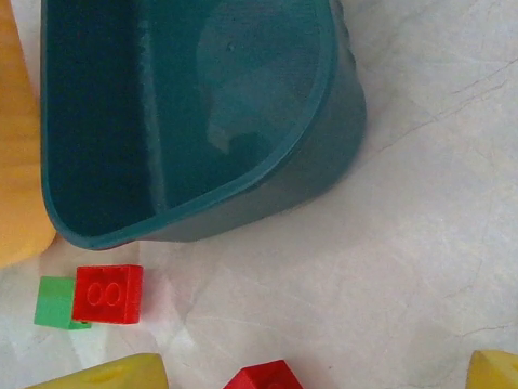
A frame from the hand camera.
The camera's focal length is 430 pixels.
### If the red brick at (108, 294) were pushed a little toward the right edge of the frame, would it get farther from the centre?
no

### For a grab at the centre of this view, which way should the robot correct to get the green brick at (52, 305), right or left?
left

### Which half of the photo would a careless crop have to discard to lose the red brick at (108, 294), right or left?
left

